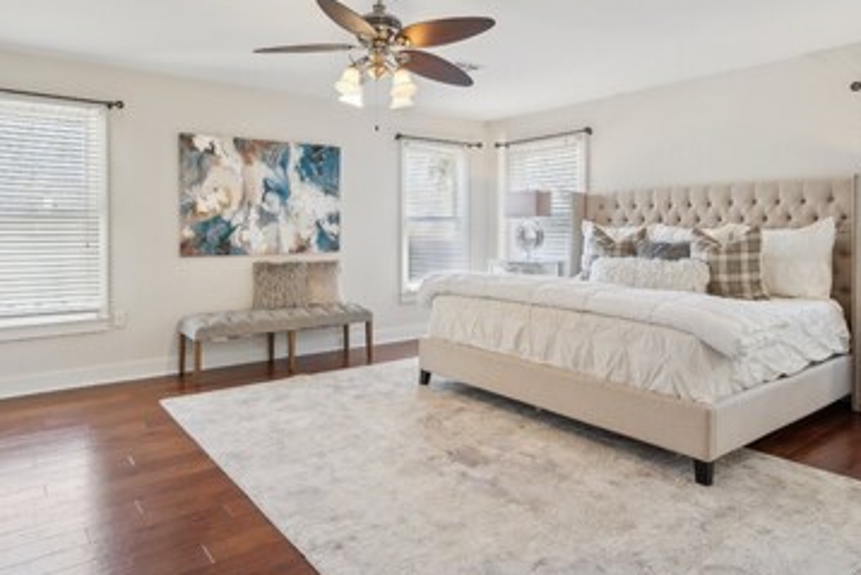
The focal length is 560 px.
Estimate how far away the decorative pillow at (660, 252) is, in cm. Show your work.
Edges: (638, 250), (691, 251)
Physical size ≈ 38.2 cm
Apparent size = √((691 − 638)² + (251 − 250)²) = 53 px
Distance from the camera = focal length × physical size / apparent size = 560 × 38.2 / 53 = 403.6 cm
